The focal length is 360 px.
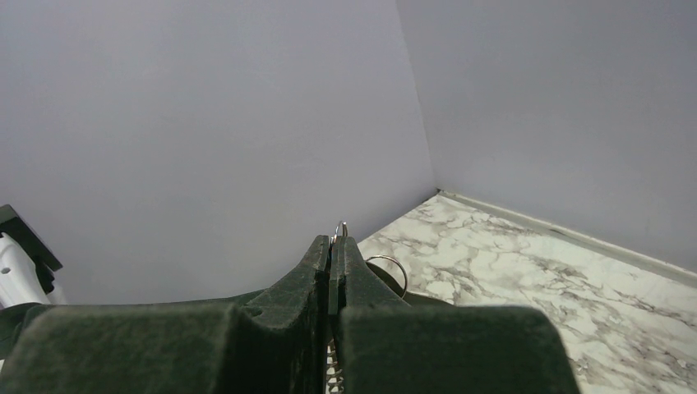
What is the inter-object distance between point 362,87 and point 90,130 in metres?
0.538

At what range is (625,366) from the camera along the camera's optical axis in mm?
467

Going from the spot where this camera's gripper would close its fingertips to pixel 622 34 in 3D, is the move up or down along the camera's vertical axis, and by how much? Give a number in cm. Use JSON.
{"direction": "up", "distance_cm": 24.3}

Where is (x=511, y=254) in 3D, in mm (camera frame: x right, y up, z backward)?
(319, -110, -705)

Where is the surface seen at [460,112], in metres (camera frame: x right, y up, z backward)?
(0.250, 0.200, -0.812)

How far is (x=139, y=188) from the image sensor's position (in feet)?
2.117

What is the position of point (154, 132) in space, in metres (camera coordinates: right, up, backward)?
(-0.352, 0.120, -0.636)

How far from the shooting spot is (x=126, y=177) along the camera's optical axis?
63.1cm

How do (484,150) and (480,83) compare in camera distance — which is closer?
(480,83)

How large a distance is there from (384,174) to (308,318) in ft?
2.841

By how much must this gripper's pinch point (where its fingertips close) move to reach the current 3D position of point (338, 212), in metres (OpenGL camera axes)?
(-0.025, -0.013, -0.733)

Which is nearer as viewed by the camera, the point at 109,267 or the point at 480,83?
the point at 109,267

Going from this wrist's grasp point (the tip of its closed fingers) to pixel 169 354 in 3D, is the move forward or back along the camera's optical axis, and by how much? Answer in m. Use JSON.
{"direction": "back", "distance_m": 0.118}

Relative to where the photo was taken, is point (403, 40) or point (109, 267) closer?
point (109, 267)

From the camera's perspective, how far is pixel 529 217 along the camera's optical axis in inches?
30.91

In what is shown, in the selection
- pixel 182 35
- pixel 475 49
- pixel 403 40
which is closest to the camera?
pixel 182 35

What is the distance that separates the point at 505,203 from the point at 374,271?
1.149 feet

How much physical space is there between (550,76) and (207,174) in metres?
0.648

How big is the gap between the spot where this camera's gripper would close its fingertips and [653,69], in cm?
55.9

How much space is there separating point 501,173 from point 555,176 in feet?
0.417

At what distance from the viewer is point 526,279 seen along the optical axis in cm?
63.9

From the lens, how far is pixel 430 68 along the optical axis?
82.7cm

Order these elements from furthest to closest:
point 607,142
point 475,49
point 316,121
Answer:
point 316,121 > point 475,49 > point 607,142

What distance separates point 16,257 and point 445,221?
0.762 metres

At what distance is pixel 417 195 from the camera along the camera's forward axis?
1.007 metres

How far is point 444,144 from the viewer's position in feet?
3.006

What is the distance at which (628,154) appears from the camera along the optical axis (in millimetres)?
553
